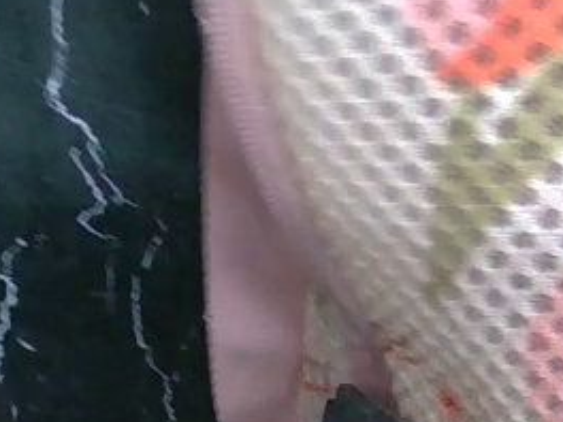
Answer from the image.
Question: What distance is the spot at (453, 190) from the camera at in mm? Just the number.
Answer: 103

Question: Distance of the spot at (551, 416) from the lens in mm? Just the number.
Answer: 108

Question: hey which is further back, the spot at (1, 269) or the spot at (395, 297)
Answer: spot at (1, 269)

